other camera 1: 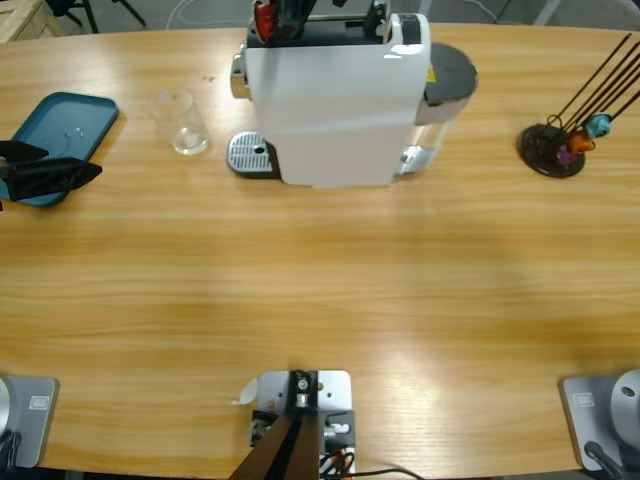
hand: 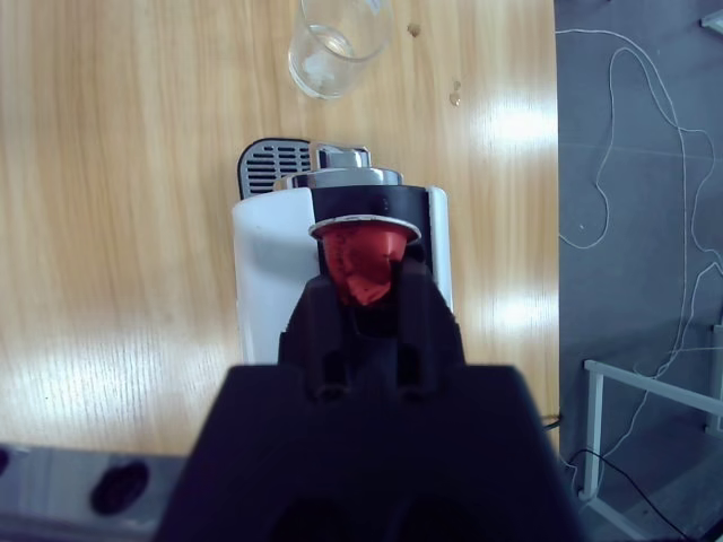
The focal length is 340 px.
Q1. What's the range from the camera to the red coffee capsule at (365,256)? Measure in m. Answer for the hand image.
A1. 0.106 m.

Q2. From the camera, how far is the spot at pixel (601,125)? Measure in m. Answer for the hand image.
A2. 1.525 m.

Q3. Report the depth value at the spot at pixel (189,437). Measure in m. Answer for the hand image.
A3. 0.310 m.

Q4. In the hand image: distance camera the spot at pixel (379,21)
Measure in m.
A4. 0.280 m.

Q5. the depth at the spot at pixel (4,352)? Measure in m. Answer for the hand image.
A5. 0.251 m.

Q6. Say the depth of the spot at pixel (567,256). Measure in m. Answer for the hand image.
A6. 1.522 m.

